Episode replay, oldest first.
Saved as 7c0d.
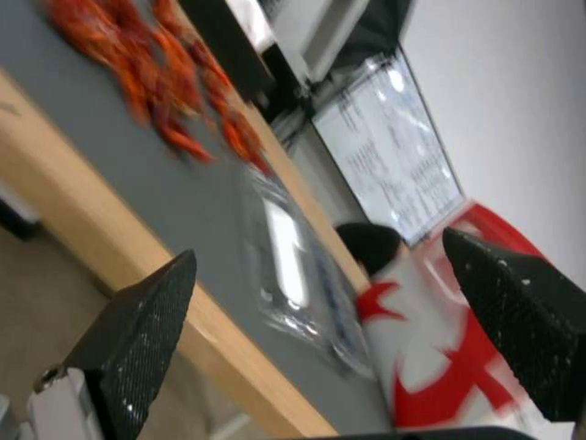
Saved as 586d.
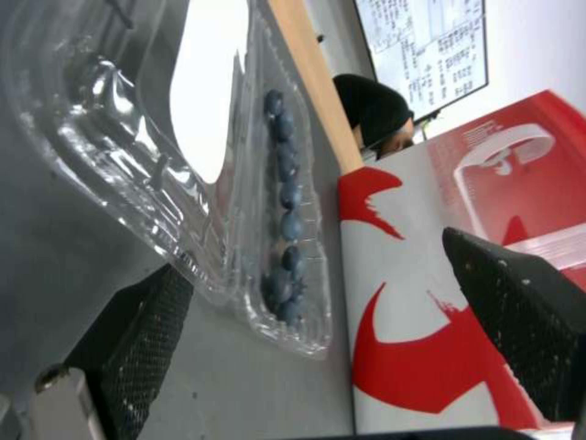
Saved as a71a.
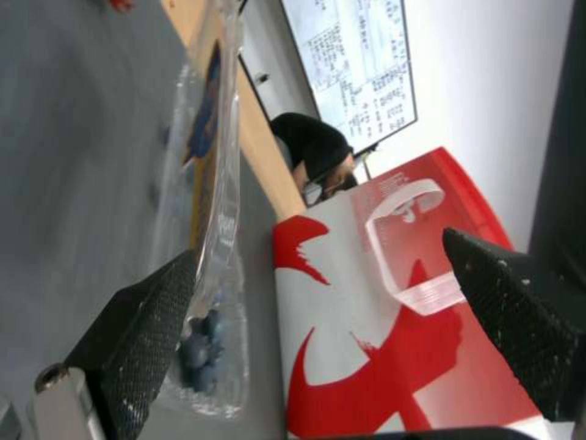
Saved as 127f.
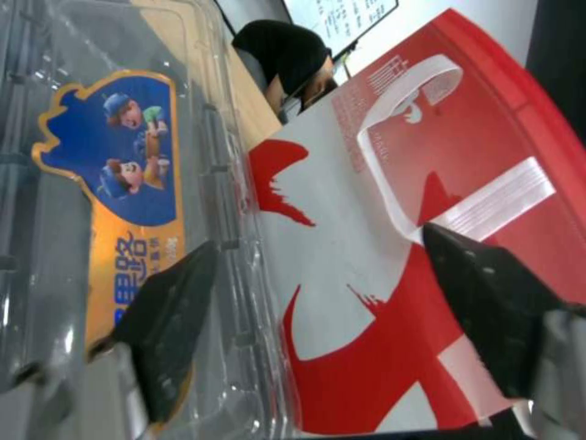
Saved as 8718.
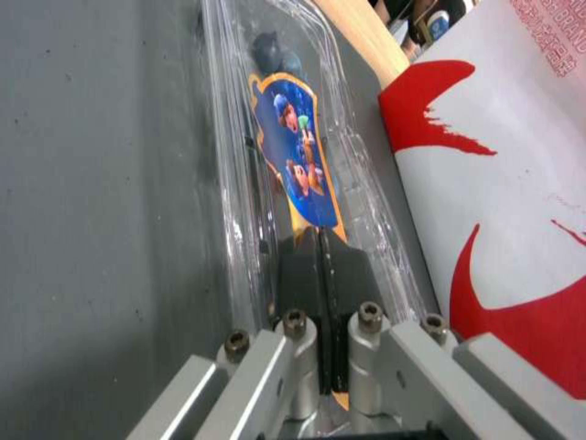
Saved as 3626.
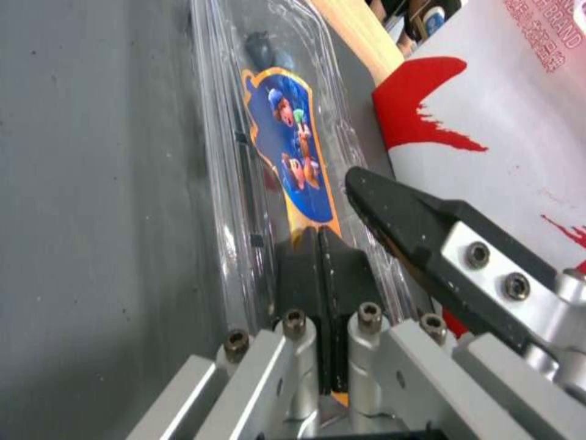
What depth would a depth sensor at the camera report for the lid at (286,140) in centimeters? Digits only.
16
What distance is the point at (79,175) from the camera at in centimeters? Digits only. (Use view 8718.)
9
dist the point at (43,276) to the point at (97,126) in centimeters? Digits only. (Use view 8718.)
4
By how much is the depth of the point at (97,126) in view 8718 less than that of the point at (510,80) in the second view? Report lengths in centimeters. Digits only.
249
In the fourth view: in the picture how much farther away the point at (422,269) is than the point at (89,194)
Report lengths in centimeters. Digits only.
5
